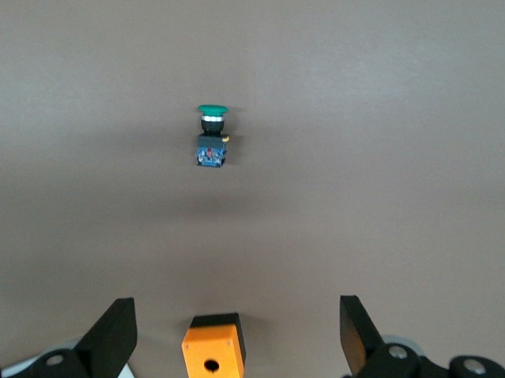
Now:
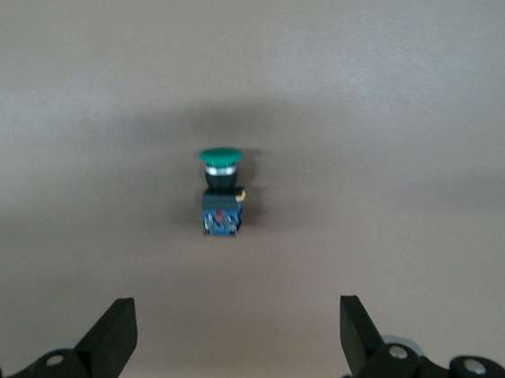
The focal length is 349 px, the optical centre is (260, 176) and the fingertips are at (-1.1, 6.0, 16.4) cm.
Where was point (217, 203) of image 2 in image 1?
[208, 142]
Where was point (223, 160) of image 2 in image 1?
[215, 110]
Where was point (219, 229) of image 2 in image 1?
[209, 161]
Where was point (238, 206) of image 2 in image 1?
[223, 146]
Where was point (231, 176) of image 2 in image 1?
[220, 123]
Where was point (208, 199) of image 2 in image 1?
[202, 139]
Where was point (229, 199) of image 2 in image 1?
[217, 140]
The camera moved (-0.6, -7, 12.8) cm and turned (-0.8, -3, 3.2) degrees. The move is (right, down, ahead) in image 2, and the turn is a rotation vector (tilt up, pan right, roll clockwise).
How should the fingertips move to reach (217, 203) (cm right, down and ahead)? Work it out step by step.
Match in image 1: (208, 142)
Lens distortion: small
Corrected for the turn = (208, 142) rotated by (0.8, 3, -3.2) degrees = (225, 140)
Parallax in y = 140 - 203 = -63 px
Pixels from centre = 140 - 176 = -36 px
Depth = (focal length · move down - pixels from centre · move ahead) / parallax = (349 · (-7) - (-36) · 12.8) / (-63) = (-2443 - (-460.8)) / (-63) = -1982.2 / (-63) = 31.5 cm
Right of the camera = (x - centre x) · depth / focal length = (217 - 260) · 31.5 / 349 = -3.9 cm
Down from the camera = (y - centre y) · depth / focal length = (203 - 176) · 31.5 / 349 = 2.4 cm
Offset = (right, down, depth) - fingertips = (-3.9, 2.4, 31.5) - (-1.1, 6.0, 16.4) = (-2.8, -3.6, 15.1) cm
Between the fingers? no
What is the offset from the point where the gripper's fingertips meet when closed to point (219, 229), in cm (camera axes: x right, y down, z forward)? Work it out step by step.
Match in image 1: (209, 161)
Lens distortion: small
Corrected for the turn = (209, 161) rotated by (0.8, 3, -3.2) degrees = (227, 159)
Parallax in y = 159 - 229 = -70 px
Pixels from centre = 159 - 176 = -17 px
Depth = (focal length · move down - pixels from centre · move ahead) / parallax = (349 · (-7) - (-17) · 12.8) / (-70) = (-2443 - (-217.6)) / (-70) = -2225.4 / (-70) = 31.8 cm
Right of the camera = (x - centre x) · depth / focal length = (219 - 260) · 31.8 / 349 = -3.7 cm
Down from the camera = (y - centre y) · depth / focal length = (229 - 176) · 31.8 / 349 = 4.8 cm
Offset = (right, down, depth) - fingertips = (-3.7, 4.8, 31.8) - (-1.1, 6.0, 16.4) = (-2.6, -1.2, 15.4) cm
Between the fingers? no
